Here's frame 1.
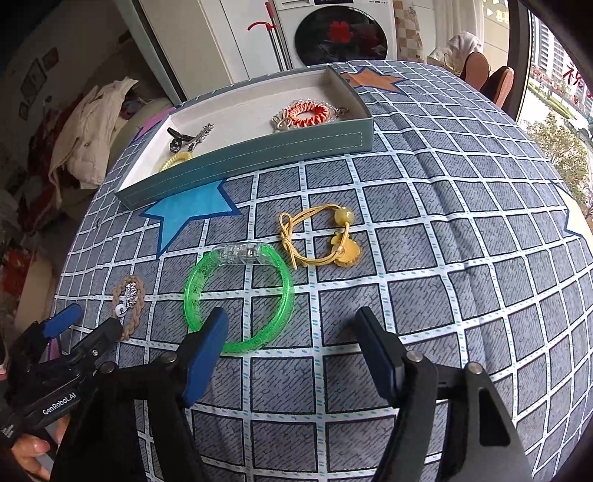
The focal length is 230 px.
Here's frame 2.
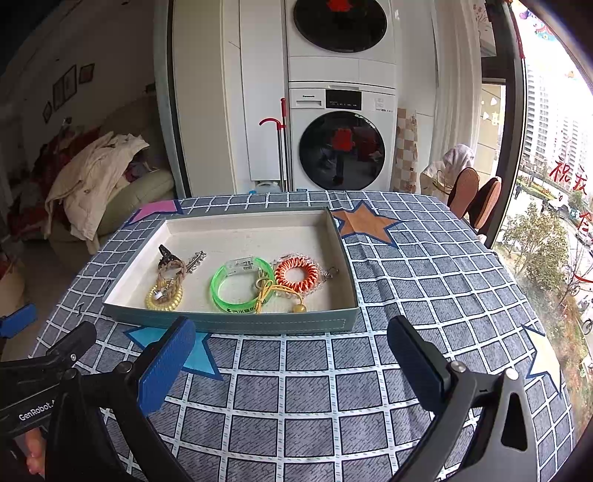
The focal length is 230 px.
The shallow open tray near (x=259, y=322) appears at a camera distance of 20 centimeters.
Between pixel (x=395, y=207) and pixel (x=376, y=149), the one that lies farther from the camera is pixel (x=376, y=149).
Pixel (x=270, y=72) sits 97 centimeters from the camera.
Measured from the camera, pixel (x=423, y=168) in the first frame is 17 centimeters away.
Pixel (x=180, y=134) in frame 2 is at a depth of 93 centimeters.
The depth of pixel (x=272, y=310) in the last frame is 24 centimeters.
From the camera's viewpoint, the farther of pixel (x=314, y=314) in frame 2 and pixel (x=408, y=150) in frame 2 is pixel (x=408, y=150) in frame 2.
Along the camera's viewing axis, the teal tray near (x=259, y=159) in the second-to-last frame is 20 centimeters out.
